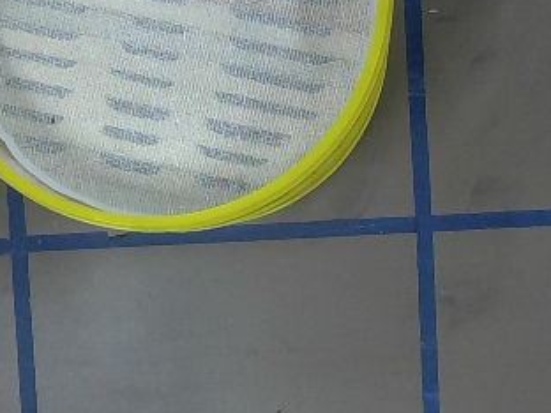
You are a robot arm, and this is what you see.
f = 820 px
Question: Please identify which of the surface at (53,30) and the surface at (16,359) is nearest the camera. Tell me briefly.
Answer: Going with the surface at (53,30).

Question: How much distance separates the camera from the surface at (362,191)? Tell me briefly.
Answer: 0.485 m or so.

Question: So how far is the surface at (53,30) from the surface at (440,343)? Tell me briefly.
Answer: The distance is about 0.274 m.

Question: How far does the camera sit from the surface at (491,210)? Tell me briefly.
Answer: Roughly 0.475 m from the viewpoint.

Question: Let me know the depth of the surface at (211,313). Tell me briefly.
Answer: It's about 0.500 m away.

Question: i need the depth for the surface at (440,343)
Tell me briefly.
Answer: I'd estimate 0.481 m.

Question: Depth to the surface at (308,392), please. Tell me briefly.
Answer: Estimated at 0.493 m.

